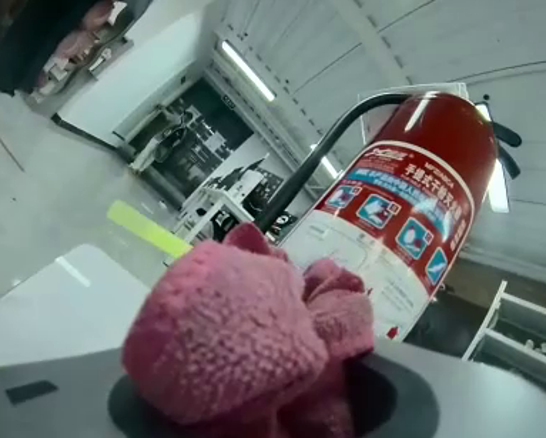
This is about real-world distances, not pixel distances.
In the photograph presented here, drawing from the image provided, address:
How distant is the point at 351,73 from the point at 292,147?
2.413m

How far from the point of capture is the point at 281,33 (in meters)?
2.501

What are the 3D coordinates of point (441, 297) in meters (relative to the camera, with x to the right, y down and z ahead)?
(2.162, 1.008, 2.229)

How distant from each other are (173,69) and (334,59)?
2.833m

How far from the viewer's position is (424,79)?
5.606 ft

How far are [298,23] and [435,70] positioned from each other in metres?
1.755

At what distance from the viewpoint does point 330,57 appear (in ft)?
7.767

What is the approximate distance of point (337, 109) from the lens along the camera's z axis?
10.083ft

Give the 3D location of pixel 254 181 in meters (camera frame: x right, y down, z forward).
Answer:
(-0.164, -0.326, 1.874)

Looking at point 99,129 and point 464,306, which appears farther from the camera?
point 99,129

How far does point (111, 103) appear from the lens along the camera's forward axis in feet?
8.910

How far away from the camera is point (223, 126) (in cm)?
465.1

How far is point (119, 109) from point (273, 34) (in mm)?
2753

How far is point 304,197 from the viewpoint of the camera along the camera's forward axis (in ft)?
15.221

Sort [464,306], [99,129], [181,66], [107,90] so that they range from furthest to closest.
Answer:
[181,66] → [99,129] → [107,90] → [464,306]

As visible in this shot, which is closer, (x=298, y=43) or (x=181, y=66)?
(x=298, y=43)

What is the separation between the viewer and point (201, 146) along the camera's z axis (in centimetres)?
459.5
